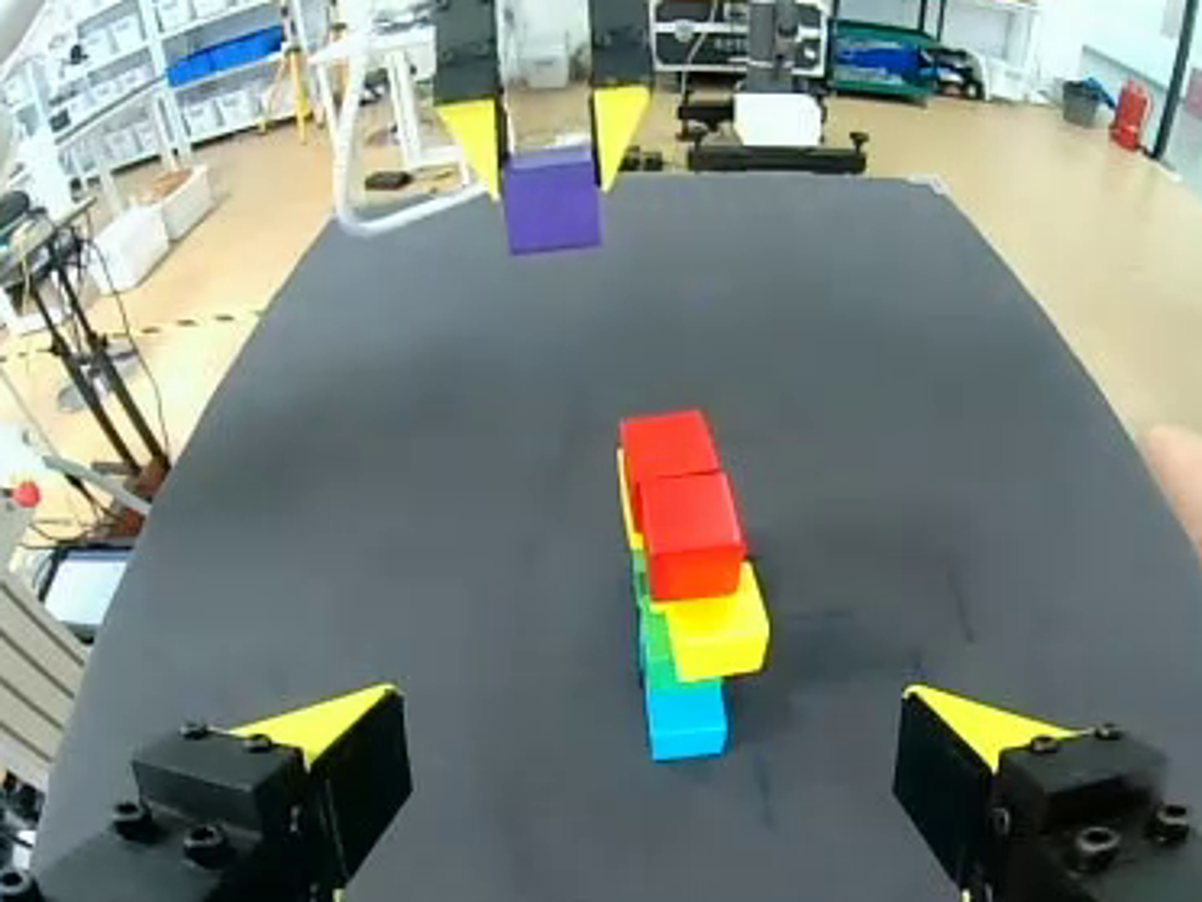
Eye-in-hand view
**Question:** Given the location of the red cube at x=696, y=531, what camera-frame translation (left/right, up/down, forward/back) would bring the yellow cube at x=715, y=635 to it? Give it in millimeters.
**Answer:** left 7, up 35 and back 7

**Question:** Is the red cube at x=696, y=531 too wide for the robot's fingers, which open to 13 millimeters?
**Answer:** yes

**Question:** Relative to the photo, should the purple cube at x=550, y=182 be pushed down or up so it arrives at the red cube at x=696, y=531?
**Answer:** down

